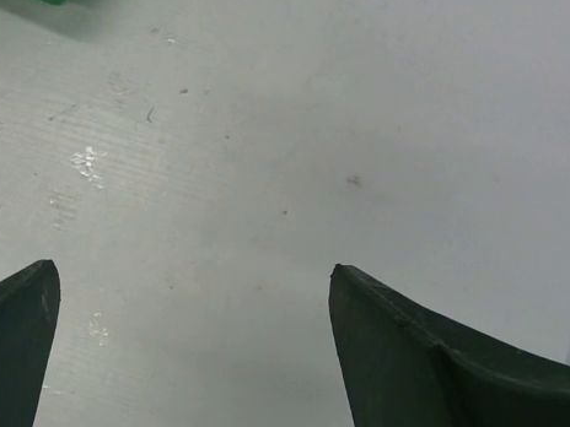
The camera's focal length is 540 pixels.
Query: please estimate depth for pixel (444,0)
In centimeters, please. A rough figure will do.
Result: 39 cm.
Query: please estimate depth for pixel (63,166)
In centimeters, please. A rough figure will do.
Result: 34 cm.
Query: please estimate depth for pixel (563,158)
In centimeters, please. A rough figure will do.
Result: 41 cm.
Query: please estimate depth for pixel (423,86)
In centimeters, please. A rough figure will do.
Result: 39 cm.
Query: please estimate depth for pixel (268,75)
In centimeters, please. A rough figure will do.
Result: 37 cm.
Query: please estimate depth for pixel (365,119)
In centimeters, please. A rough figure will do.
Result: 38 cm.
